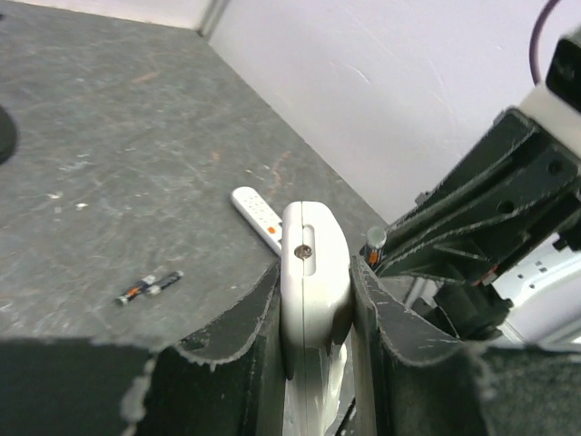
**Which is the closer of the two, pixel column 288, row 124 or pixel column 188, row 100?**
Pixel column 188, row 100.

**What's the depth to pixel column 34, row 36? Measure in mm.**
About 559 mm.

**Which is the more distant of pixel column 379, row 131 and pixel column 322, row 229?**
Pixel column 379, row 131.

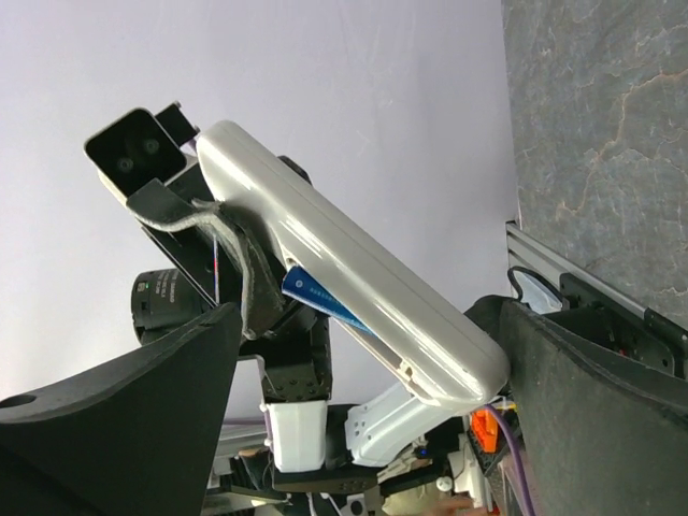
**Which is the closer of the two, pixel column 596, row 56 or pixel column 358, row 209?**
Pixel column 596, row 56.

**What's the depth to pixel column 92, row 389? Measure in mm.**
About 82 mm.

**Which is the more distant of pixel column 588, row 271 and pixel column 251, row 377?**
Pixel column 251, row 377.

